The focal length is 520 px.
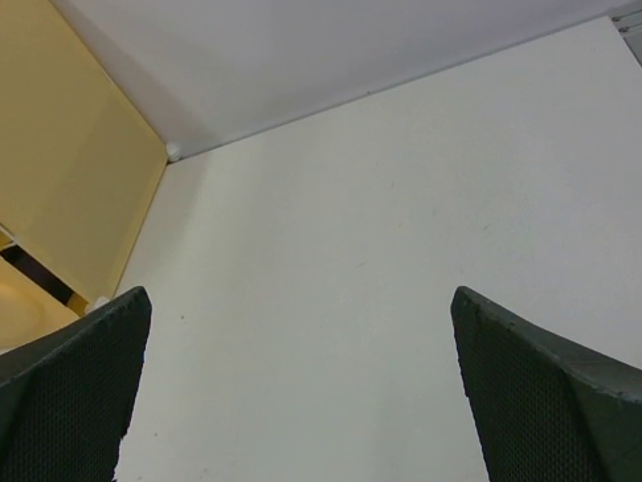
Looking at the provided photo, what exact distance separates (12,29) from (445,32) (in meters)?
0.587

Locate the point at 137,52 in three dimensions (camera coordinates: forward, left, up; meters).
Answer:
(0.792, 0.289, 0.296)

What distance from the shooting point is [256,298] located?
60.3cm

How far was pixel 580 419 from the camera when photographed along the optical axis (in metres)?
0.081

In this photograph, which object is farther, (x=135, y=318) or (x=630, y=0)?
(x=630, y=0)

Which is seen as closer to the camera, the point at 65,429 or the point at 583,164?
the point at 65,429

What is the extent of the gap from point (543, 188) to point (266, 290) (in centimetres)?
31.8

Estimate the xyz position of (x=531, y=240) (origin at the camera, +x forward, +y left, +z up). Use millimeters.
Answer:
(497, -200, 1)

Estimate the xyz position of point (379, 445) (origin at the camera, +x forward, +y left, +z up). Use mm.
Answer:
(433, -48, -169)

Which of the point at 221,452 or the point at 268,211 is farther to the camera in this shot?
the point at 268,211

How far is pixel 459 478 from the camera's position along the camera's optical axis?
15.45 inches

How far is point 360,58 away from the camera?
30.34 inches

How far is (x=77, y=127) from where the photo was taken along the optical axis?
0.722m

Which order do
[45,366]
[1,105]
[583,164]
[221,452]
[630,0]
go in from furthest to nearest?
[630,0] → [1,105] → [583,164] → [221,452] → [45,366]

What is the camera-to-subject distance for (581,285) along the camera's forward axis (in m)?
0.449

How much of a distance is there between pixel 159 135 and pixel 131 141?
0.084 metres

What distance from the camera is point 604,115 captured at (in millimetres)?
560

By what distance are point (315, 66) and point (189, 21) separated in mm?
198

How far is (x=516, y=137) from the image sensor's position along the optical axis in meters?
0.594

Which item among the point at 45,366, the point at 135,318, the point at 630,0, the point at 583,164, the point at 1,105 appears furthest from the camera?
the point at 630,0

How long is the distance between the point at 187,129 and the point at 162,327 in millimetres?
399

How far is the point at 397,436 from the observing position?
1.416 ft

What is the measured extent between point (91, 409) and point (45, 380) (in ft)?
0.073
